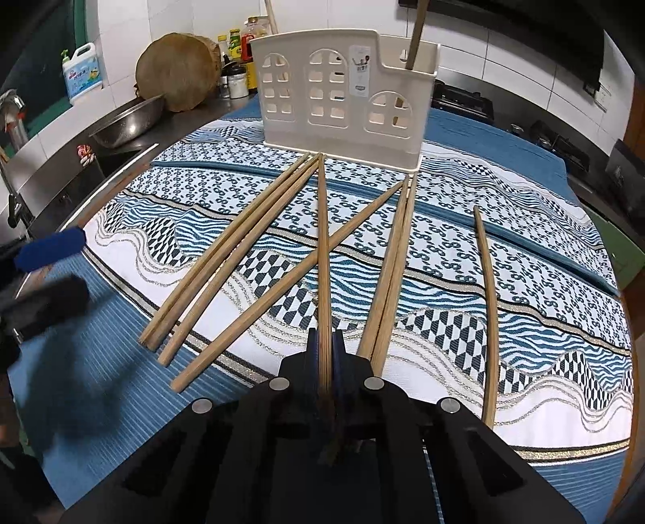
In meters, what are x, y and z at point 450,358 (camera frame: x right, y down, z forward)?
(0.073, 0.047, 0.121)

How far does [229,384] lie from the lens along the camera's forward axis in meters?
0.117

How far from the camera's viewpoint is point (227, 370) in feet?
0.400

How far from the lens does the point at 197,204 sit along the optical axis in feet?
0.681

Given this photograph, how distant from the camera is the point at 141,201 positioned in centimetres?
22.6

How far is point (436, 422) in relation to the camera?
0.062m

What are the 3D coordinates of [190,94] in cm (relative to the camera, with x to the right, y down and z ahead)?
(-40.5, -55.6, 53.8)

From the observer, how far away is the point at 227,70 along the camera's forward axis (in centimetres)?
53.5

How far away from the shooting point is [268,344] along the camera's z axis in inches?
5.16

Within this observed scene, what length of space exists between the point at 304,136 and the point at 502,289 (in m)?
0.243

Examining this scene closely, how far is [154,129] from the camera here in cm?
51.2

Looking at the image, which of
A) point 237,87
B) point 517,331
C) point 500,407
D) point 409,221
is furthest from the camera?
point 237,87

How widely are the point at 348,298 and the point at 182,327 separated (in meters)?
0.105

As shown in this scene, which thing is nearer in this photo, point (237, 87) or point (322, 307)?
point (322, 307)

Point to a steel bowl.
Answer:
(129, 120)

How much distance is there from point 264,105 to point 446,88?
67.0cm

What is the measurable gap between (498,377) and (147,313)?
0.232 meters

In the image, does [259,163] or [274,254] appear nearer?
[274,254]
